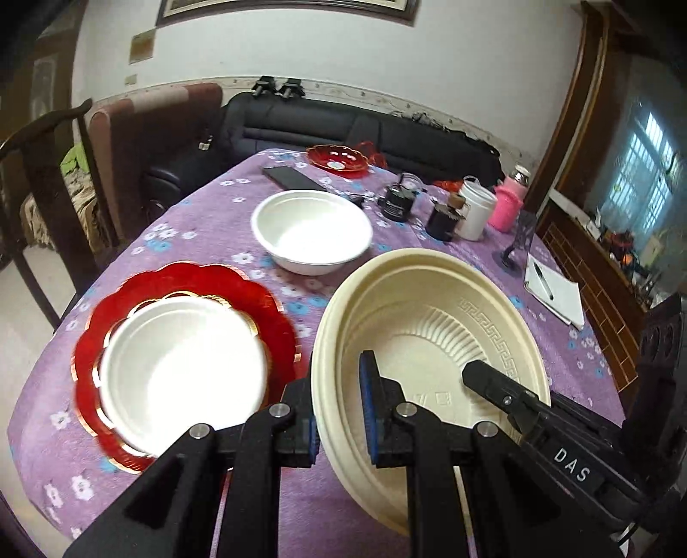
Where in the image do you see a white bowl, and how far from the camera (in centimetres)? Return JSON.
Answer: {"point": [180, 365], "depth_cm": 17}
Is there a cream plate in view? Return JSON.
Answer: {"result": true}
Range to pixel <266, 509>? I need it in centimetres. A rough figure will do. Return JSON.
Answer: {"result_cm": 4}
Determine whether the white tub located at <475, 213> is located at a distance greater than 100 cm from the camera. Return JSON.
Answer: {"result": false}
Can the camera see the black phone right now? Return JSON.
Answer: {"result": true}
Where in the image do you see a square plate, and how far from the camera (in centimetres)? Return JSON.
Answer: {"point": null, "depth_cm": null}
